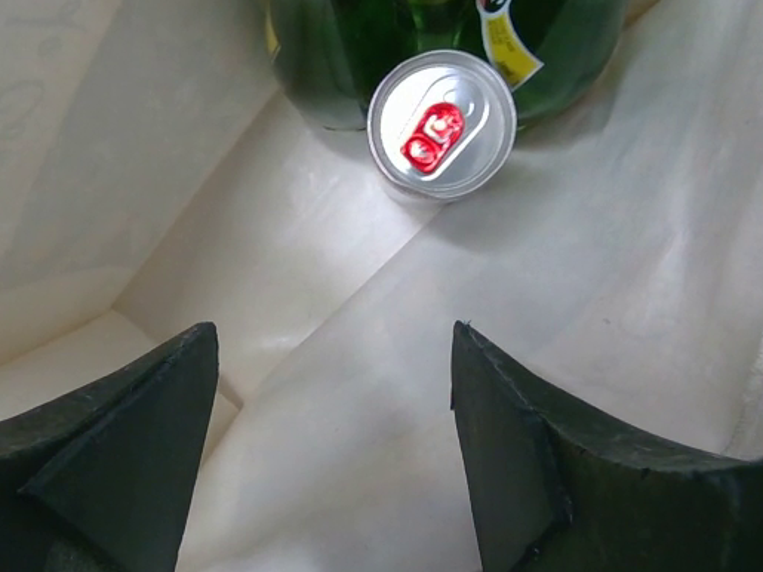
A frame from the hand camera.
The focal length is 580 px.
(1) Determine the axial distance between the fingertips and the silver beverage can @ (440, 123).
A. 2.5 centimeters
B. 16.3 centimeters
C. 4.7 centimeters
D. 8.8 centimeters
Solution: D.
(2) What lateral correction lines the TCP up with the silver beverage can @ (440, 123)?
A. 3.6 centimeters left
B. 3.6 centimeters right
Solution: B.
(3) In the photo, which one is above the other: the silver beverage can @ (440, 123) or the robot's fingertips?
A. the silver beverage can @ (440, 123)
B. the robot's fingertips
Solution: A.
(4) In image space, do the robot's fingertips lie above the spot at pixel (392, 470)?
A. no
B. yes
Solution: B.
